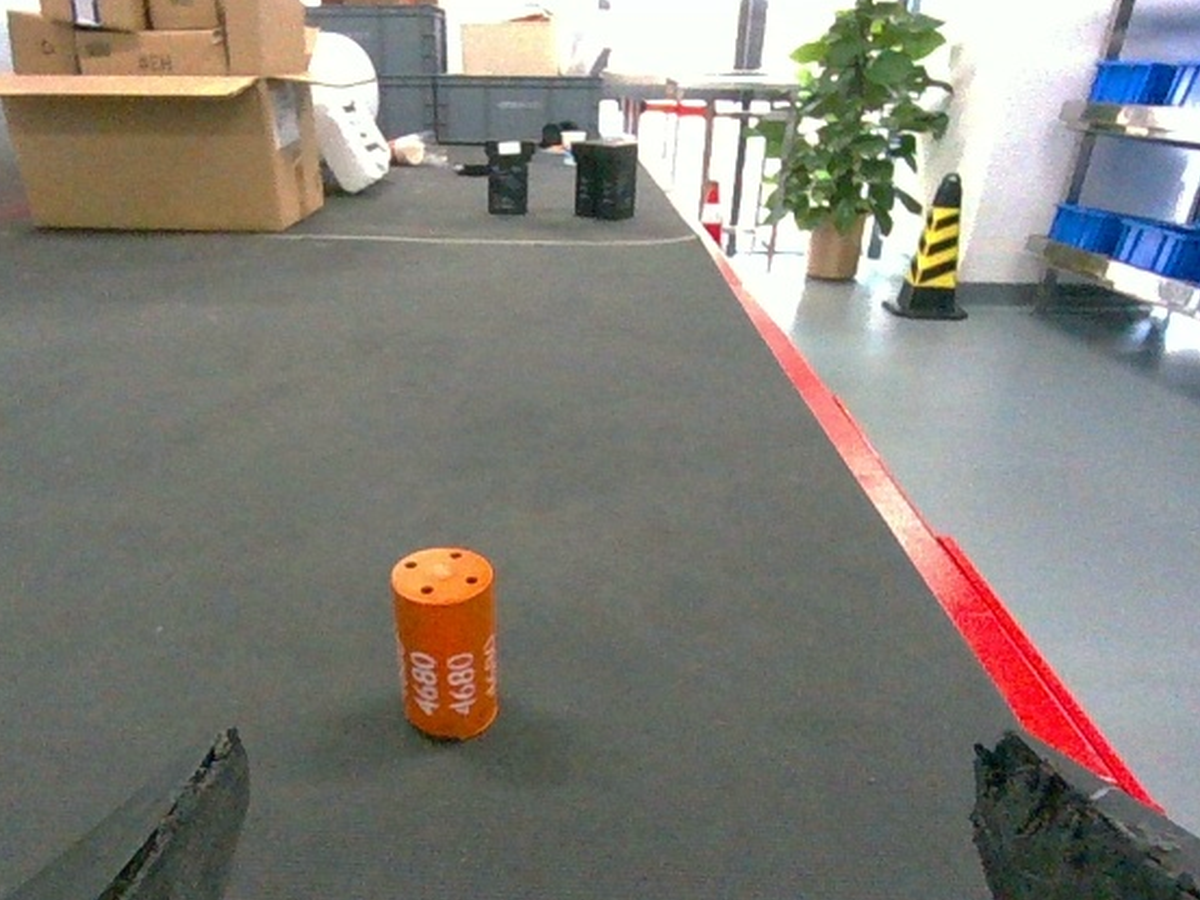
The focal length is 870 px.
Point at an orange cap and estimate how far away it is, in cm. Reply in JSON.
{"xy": [445, 640], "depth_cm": 36.7}
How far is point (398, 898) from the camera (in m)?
0.324
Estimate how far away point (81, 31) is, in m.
1.400
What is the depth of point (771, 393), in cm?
80.9
